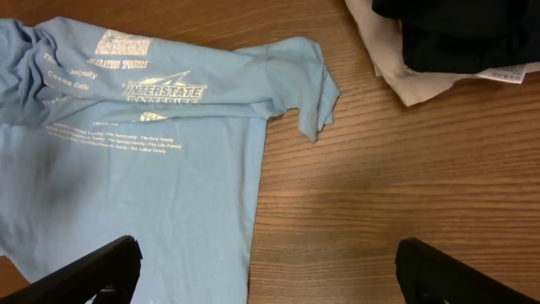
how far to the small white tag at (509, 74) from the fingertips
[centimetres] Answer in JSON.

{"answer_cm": 28.1}

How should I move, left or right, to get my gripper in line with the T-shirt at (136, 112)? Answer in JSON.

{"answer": "left"}

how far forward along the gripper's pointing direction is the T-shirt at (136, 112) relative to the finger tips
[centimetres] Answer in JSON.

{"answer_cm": 31.9}

